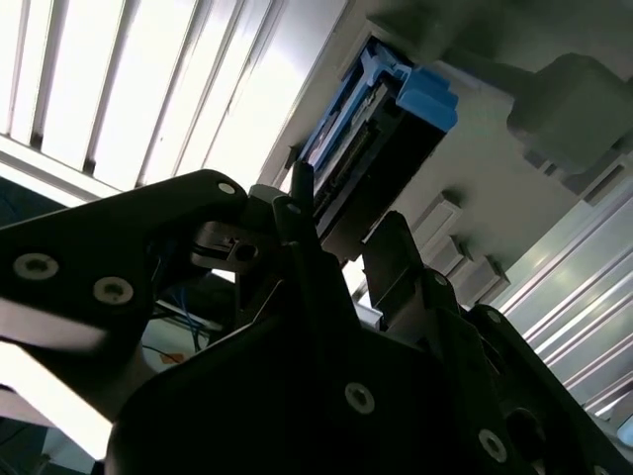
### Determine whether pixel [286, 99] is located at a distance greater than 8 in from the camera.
Yes.

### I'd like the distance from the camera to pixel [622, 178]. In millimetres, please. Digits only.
245

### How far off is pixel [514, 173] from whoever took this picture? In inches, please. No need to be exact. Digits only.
11

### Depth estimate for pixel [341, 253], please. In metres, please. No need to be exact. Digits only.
0.14

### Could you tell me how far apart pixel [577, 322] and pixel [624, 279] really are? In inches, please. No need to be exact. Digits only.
2

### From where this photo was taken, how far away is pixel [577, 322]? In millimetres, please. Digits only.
345

